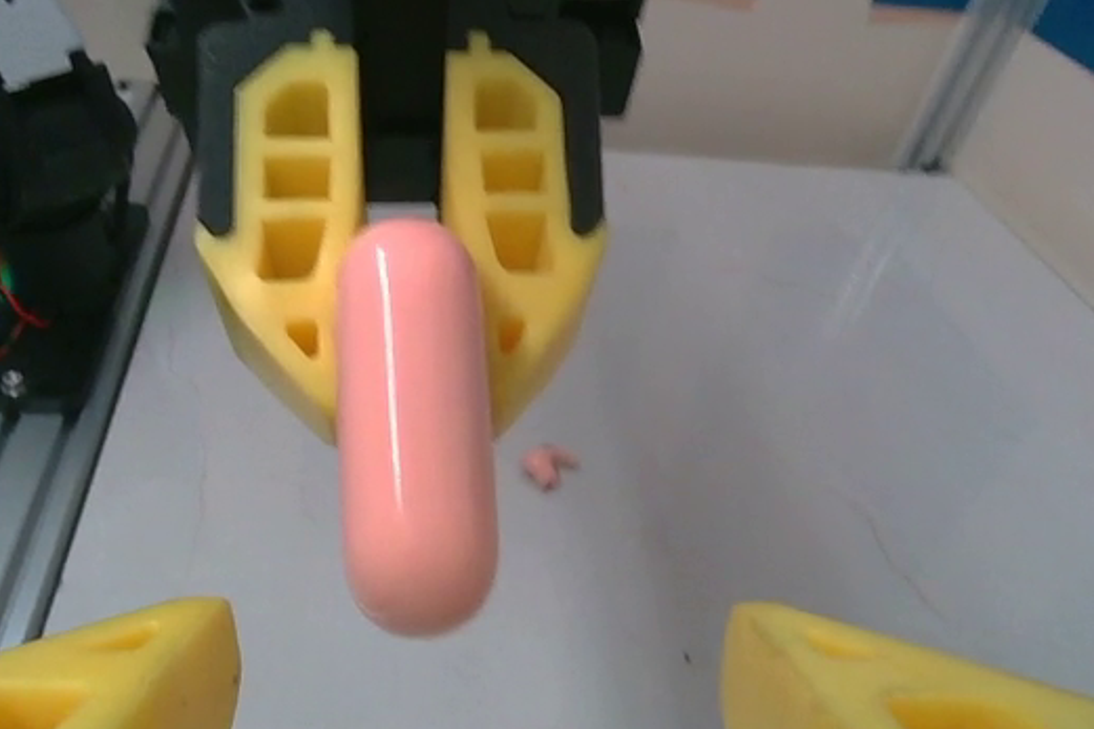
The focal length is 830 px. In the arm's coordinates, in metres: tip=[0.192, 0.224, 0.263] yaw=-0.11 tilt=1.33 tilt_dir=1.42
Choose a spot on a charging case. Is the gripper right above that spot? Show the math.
Charging case: at (414, 450)
Spot straight below the gripper: below the picture
Offset right in the picture ≈ -0.010 m
Offset up in the picture ≈ 0.019 m
Picture right, in the arm's axes = (cos(yaw), sin(yaw)) = (cos(-0.11), sin(-0.11)) = (0.994, -0.110)
Picture up, in the arm's axes = (-sin(yaw), cos(yaw)) = (0.110, 0.994)
Move = offset right × picture right + offset up × picture up = -0.010 × (0.994, -0.110) + 0.019 × (0.110, 0.994) = (-0.008, 0.020) m
Goal = tip + move = (0.192, 0.224) + (-0.008, 0.020) = (0.184, 0.244) m
Length of the move = √((-0.008)² + 0.020²) = 0.022 m
Lined up (within 0.02 m)? 0.022 ≥ 0.02, so no
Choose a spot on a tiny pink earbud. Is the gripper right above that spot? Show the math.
Tiny pink earbud: at (544, 467)
Spot straight below the gripper: below the picture
Offset right in the picture ≈ 0.070 m
Offset up in the picture ≈ 0.242 m
Picture right, in the arm's axes = (cos(yaw), sin(yaw)) = (cos(-0.11), sin(-0.11)) = (0.994, -0.110)
Picture up, in the arm's axes = (-sin(yaw), cos(yaw)) = (0.110, 0.994)
Move = offset right × picture right + offset up × picture up = 0.070 × (0.994, -0.110) + 0.242 × (0.110, 0.994) = (0.096, 0.233) m
Goal = tip + move = (0.192, 0.224) + (0.096, 0.233) = (0.288, 0.457) m
Length of the move = √(0.096² + 0.233²) = 0.252 m
Lined up (within 0.02 m)? 0.252 ≥ 0.02, so no
